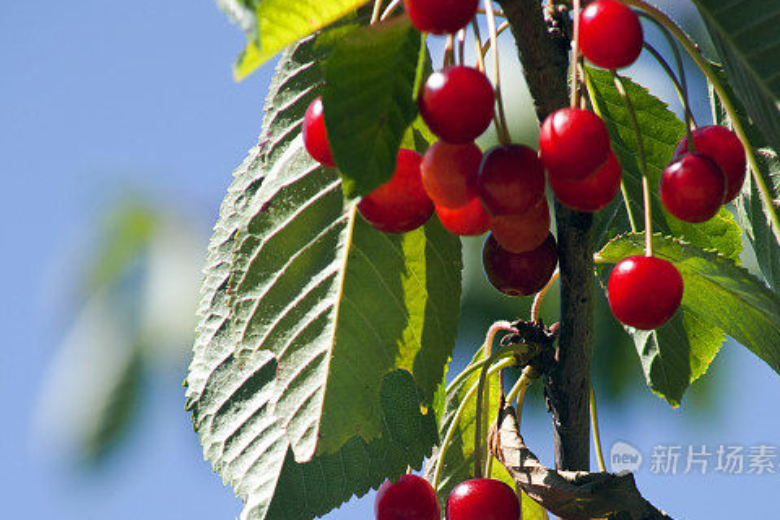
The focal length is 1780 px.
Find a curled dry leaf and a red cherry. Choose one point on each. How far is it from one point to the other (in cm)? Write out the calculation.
Curled dry leaf: at (580, 489), depth ≈ 44.3 cm
Red cherry: at (398, 197), depth ≈ 44.6 cm
Gap in the image plane ≈ 8.6 cm
Depth gap = 44.6 − 44.3 = 0.3 cm
Total distance = √(gap in the image plane² + depth gap²) = √(8.6² + 0.3²) = 8.6 cm
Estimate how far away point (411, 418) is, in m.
0.49
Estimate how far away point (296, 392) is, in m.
0.50
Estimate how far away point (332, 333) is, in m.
0.49
